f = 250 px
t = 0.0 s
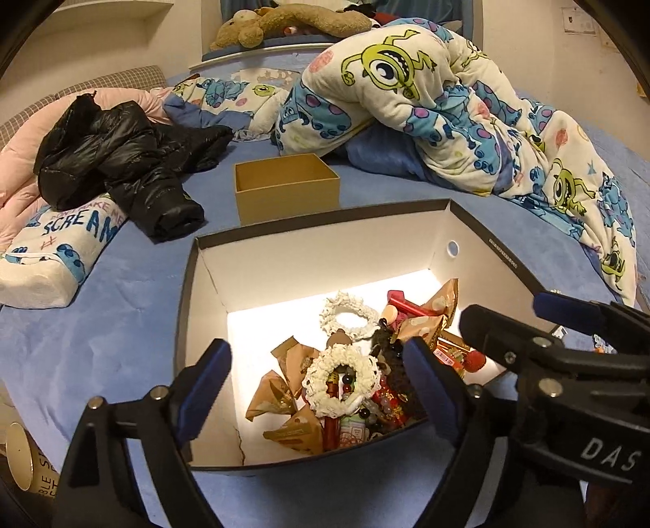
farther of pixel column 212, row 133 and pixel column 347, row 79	Pixel column 212, row 133.
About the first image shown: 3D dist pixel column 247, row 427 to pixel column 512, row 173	808 millimetres.
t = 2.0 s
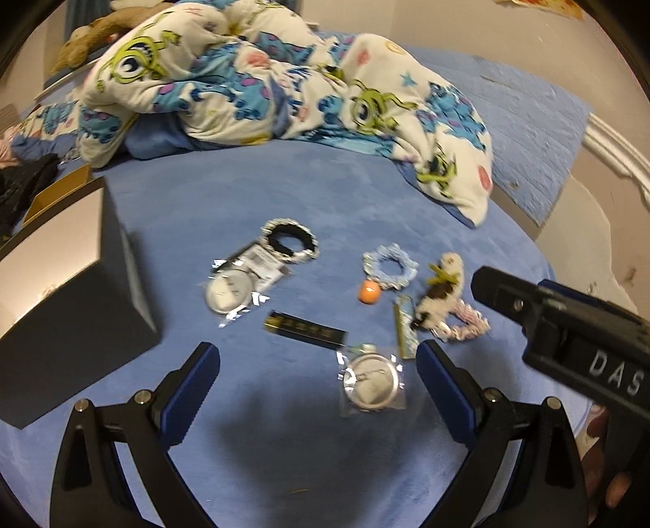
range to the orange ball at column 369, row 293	257 millimetres.
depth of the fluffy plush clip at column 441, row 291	231 millimetres.
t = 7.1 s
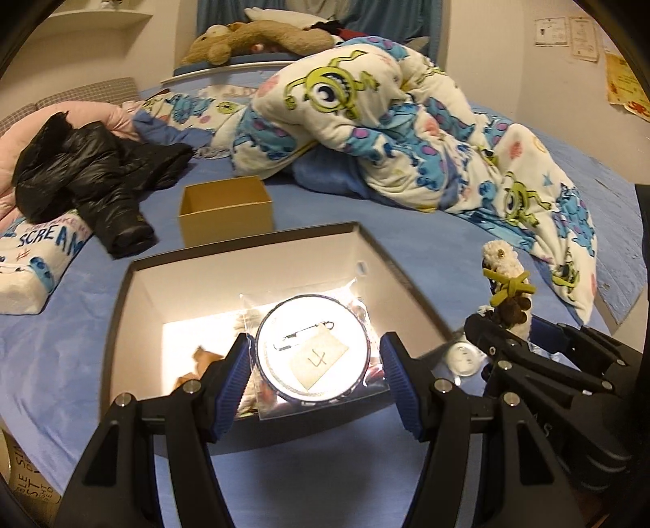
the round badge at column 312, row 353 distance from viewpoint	104 millimetres.
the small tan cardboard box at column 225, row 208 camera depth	452 millimetres.
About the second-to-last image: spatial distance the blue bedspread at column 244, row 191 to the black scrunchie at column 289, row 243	166 millimetres.
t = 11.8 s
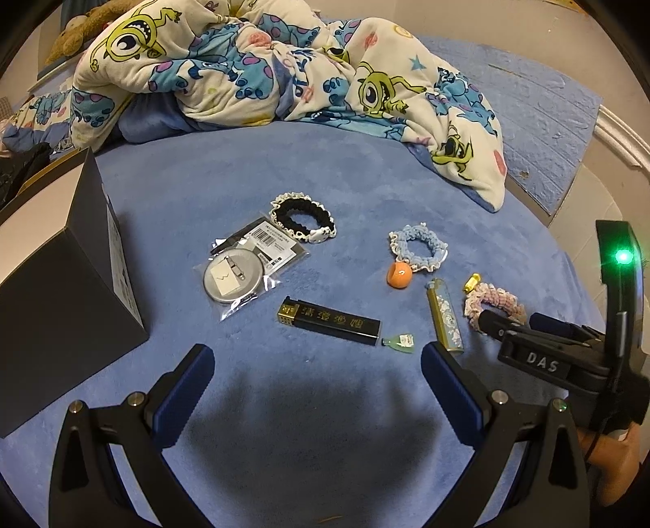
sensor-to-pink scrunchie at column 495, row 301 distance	210 millimetres.
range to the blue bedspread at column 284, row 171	357 millimetres.
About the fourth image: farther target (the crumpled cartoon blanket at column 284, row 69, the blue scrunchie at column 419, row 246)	The crumpled cartoon blanket.
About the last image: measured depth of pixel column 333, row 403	155 millimetres.
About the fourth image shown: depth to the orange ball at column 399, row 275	214 millimetres.
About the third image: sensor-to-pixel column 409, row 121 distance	586 millimetres.
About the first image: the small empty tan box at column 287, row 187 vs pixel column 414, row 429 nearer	Pixel column 414, row 429.
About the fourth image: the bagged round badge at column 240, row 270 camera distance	210 millimetres.
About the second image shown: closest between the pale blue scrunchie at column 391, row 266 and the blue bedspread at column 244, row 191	The pale blue scrunchie.
